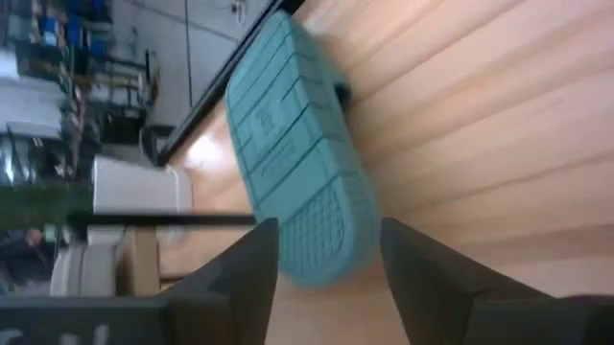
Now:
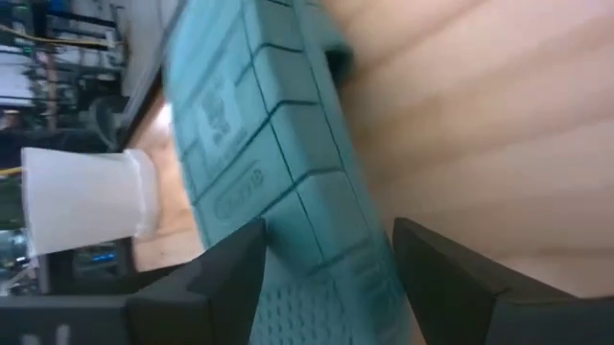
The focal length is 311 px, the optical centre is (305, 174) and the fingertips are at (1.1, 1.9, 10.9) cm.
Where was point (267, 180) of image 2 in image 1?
[297, 150]
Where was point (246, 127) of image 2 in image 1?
[285, 124]
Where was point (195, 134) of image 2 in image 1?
[250, 133]
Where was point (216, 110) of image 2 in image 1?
[266, 117]
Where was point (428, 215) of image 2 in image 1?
[401, 182]
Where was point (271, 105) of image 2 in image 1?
[303, 106]
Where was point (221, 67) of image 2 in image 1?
[271, 92]
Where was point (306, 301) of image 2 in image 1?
[321, 212]
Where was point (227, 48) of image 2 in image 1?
[276, 81]
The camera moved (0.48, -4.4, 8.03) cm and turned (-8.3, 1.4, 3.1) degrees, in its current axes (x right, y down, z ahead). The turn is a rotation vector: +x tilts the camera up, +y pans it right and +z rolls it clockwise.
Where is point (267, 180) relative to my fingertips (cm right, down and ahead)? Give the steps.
In image 1: (297, 150)
Lens distortion: small
Corrected for the turn = (297, 150) rotated by (8.3, -1.4, -3.1) degrees = (287, 105)
Parallax in y = 105 - 180 = -75 px
Pixels from centre = 105 - 174 = -69 px
Depth = (focal length · move down - pixels from centre · move ahead) / parallax = (311 · (-4.4) - (-69) · 8.03) / (-75) = (-1368.4 - (-554.07)) / (-75) = -814.33 / (-75) = 10.9 cm
Right of the camera = (x - centre x) · depth / focal length = (267 - 305) · 10.9 / 311 = -1.3 cm
Down from the camera = (y - centre y) · depth / focal length = (180 - 174) · 10.9 / 311 = 0.2 cm
Offset = (right, down, depth) - fingertips = (-1.3, 0.2, 10.9) - (1.1, 1.9, 10.9) = (-2.4, -1.7, 0.0) cm
Is that point where the fingertips would close? maybe
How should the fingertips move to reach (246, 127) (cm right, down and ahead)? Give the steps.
In image 1: (285, 124)
Lens distortion: small
Corrected for the turn = (285, 124) rotated by (8.3, -1.4, -3.1) degrees = (272, 78)
Parallax in y = 78 - 127 = -49 px
Pixels from centre = 78 - 174 = -96 px
Depth = (focal length · move down - pixels from centre · move ahead) / parallax = (311 · (-4.4) - (-96) · 8.03) / (-49) = (-1368.4 - (-770.88)) / (-49) = -597.52 / (-49) = 12.2 cm
Right of the camera = (x - centre x) · depth / focal length = (246 - 305) · 12.2 / 311 = -2.3 cm
Down from the camera = (y - centre y) · depth / focal length = (127 - 174) · 12.2 / 311 = -1.8 cm
Offset = (right, down, depth) - fingertips = (-2.3, -1.8, 12.2) - (1.1, 1.9, 10.9) = (-3.4, -3.7, 1.3) cm
Is that point where the fingertips would close? no
